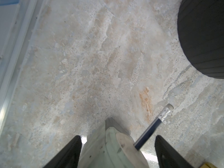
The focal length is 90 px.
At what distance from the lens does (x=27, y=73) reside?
0.151 meters

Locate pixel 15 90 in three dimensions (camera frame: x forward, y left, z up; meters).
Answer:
(0.150, 0.143, -0.009)

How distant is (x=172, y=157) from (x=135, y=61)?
13.0 cm

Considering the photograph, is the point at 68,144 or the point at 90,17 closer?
the point at 68,144

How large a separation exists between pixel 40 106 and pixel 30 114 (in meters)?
0.018

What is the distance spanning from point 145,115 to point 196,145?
0.386 ft

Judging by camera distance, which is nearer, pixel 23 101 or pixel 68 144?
pixel 68 144

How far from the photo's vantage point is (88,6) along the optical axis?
158 mm

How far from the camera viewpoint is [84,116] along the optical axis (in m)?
0.154

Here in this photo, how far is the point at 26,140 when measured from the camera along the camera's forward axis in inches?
5.88

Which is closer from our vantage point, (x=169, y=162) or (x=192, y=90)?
(x=169, y=162)

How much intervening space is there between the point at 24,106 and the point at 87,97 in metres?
0.092

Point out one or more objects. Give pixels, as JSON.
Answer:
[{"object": "green sharpener", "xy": [111, 154]}]

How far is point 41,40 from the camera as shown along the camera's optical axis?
15.3 cm

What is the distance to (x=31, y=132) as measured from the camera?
0.150 metres

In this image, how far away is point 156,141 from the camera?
0.087 m

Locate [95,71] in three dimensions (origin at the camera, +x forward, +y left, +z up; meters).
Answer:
(0.157, 0.027, 0.020)

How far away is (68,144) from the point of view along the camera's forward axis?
80 millimetres
